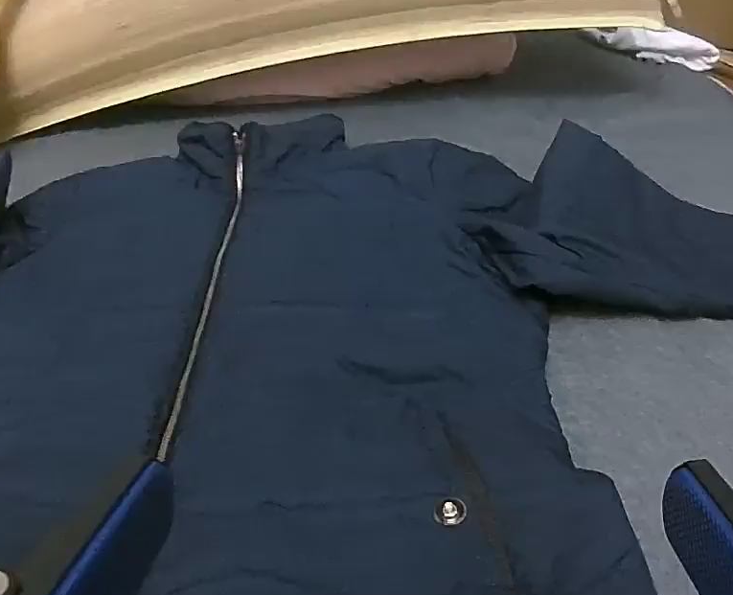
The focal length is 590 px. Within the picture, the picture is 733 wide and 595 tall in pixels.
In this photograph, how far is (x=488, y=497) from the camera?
268 mm

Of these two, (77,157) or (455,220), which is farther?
(77,157)

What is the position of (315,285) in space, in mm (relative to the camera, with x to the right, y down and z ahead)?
(-35, -9, 409)

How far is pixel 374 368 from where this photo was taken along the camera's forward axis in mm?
345

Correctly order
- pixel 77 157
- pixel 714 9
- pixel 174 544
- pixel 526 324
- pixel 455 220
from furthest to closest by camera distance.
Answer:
1. pixel 714 9
2. pixel 77 157
3. pixel 455 220
4. pixel 526 324
5. pixel 174 544

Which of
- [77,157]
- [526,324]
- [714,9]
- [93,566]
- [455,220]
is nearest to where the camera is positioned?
[93,566]

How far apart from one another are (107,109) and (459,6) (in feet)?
1.675

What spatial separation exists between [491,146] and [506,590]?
48.6cm

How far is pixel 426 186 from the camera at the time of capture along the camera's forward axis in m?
0.492

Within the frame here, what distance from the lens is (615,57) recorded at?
0.904m

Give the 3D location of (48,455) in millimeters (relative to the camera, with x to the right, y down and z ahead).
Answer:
(-194, 96, 310)

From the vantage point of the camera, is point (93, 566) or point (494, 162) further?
point (494, 162)

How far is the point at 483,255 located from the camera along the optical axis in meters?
0.411

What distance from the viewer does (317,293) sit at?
40.0cm

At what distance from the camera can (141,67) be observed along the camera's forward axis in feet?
2.232

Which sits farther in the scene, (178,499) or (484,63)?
(484,63)

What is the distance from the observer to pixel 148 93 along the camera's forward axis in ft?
2.281

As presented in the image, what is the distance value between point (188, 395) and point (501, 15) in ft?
1.850

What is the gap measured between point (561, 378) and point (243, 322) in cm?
20.9

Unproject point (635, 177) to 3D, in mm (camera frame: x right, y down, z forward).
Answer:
(223, -99, 444)

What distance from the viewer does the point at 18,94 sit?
26.92 inches

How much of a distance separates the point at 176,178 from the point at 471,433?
38.3cm

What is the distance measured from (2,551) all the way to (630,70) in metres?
1.013
